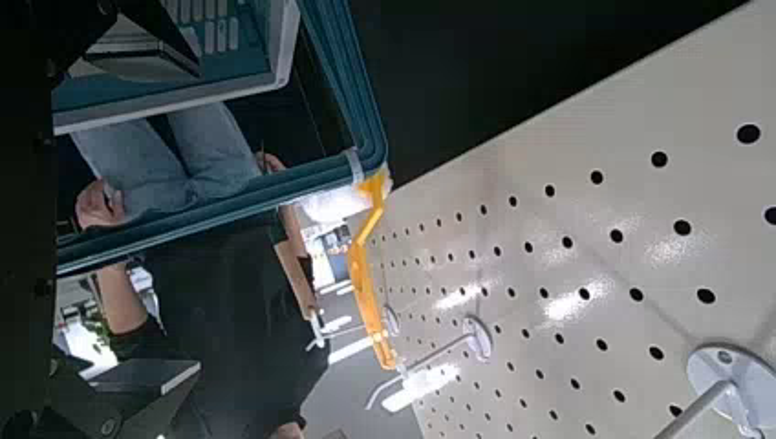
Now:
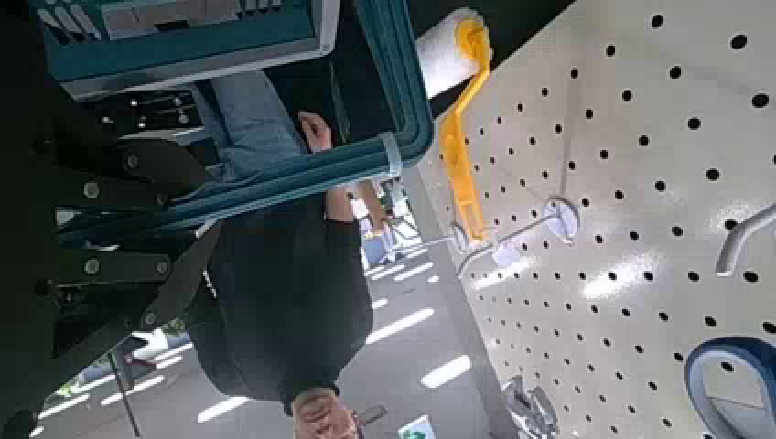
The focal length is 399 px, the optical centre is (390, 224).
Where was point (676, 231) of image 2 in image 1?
[574, 383]
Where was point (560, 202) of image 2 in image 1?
[476, 322]
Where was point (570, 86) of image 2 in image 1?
[480, 220]
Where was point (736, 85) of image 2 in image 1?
[616, 272]
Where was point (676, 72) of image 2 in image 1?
[568, 242]
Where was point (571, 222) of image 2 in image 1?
[486, 344]
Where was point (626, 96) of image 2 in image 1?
[528, 247]
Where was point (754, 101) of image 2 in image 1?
[632, 293]
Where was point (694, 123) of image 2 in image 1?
[584, 293]
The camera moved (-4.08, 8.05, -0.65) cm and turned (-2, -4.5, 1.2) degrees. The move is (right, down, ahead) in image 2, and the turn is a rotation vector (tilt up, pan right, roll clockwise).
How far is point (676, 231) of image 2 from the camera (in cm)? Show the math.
In image 1: (574, 383)
Lens distortion: small
Corrected for the turn = (574, 383) rotated by (2, 4.5, -1.2) degrees = (614, 369)
Shift in y = 369 - 231 = 138 px
Pixels from centre = 369 - 224 = 145 px
Depth = (focal length × move down - pixels from centre × move ahead) / shift = (399 × 8.05 - 145 × (-0.65)) / 138 = (3211.95 - (-94.25)) / 138 = 3306.2 / 138 = 24.0 cm
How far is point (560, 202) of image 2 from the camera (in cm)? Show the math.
In image 1: (476, 322)
Lens distortion: small
Corrected for the turn = (476, 322) rotated by (2, 4.5, -1.2) degrees = (511, 307)
Shift in y = 307 - 202 = 105 px
Pixels from centre = 307 - 224 = 83 px
Depth = (focal length × move down - pixels from centre × move ahead) / shift = (399 × 8.05 - 83 × (-0.65)) / 105 = (3211.95 - (-53.95)) / 105 = 3265.9 / 105 = 31.1 cm
